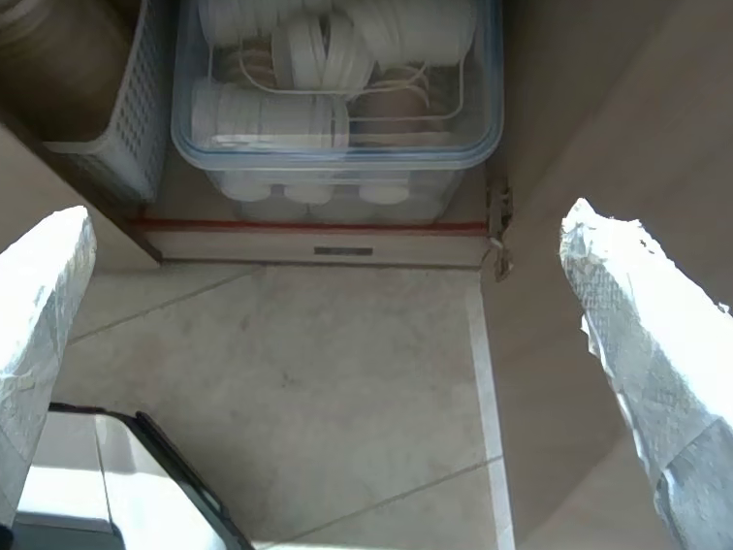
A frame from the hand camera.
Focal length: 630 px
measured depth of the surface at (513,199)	646 mm
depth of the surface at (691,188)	320 mm
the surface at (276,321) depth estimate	839 mm
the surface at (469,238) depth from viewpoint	744 mm
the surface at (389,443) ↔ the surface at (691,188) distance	562 mm
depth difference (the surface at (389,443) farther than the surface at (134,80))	174 mm
